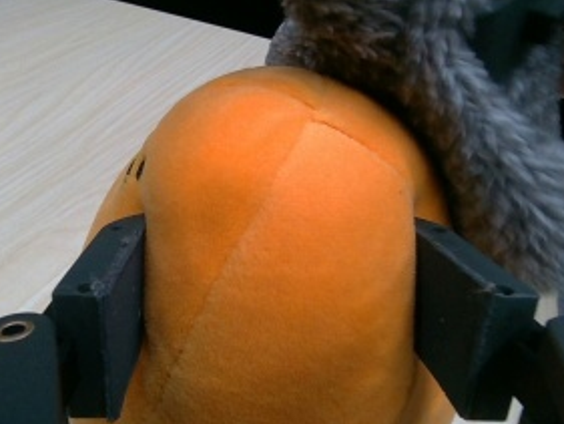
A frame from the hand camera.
point-to-point distance the surface at (404, 350)–the surface at (71, 356): 59 mm
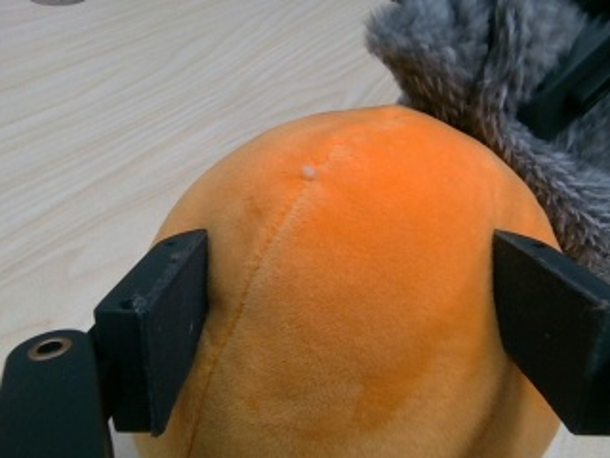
point-to-point distance the surface at (519, 65)–the surface at (525, 256): 61 mm
